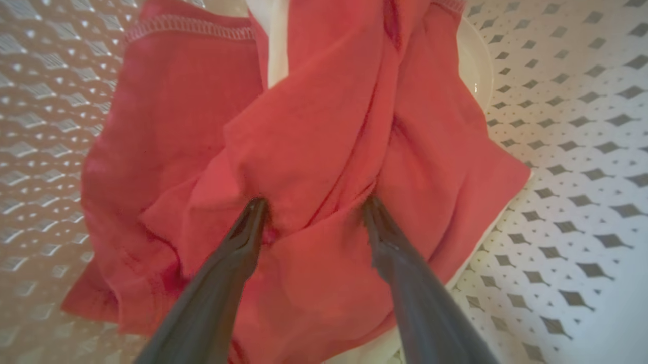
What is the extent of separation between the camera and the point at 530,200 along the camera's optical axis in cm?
12.2

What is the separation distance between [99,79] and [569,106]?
0.214 metres

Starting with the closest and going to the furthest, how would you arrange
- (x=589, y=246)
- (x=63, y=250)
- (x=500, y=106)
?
(x=589, y=246) < (x=63, y=250) < (x=500, y=106)

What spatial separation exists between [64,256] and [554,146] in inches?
9.95

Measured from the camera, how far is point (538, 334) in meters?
0.095

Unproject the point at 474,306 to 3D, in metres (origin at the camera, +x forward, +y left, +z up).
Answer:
(0.123, -0.077, -0.066)

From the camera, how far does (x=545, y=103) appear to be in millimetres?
125

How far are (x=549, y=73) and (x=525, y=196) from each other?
0.063 metres

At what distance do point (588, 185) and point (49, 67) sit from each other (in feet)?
0.709

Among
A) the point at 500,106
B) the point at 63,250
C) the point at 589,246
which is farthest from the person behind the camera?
the point at 500,106

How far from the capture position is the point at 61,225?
114 millimetres

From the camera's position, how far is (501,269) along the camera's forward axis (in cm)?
12.1

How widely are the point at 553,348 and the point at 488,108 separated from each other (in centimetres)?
12.9

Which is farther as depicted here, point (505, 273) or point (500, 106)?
point (500, 106)

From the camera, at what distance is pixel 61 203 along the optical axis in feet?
0.364

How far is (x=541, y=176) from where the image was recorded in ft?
0.398

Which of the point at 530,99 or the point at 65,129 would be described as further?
the point at 530,99

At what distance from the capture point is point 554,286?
3.84 inches

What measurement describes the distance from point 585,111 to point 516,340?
107 mm

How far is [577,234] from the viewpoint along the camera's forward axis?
0.322 ft

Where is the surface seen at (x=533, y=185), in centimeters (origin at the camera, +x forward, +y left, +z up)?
(12.3, -10.8, -0.5)

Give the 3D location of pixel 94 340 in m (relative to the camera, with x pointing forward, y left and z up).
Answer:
(0.124, 0.121, -0.088)

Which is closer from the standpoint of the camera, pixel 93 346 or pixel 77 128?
pixel 77 128
